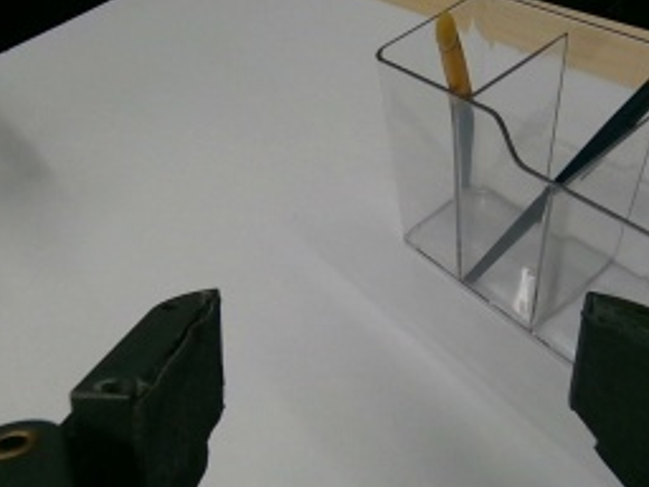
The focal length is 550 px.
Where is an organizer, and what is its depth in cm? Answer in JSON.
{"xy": [635, 234], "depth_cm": 15.5}
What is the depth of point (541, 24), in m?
0.21
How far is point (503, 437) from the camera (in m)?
0.21
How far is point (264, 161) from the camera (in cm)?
34.7
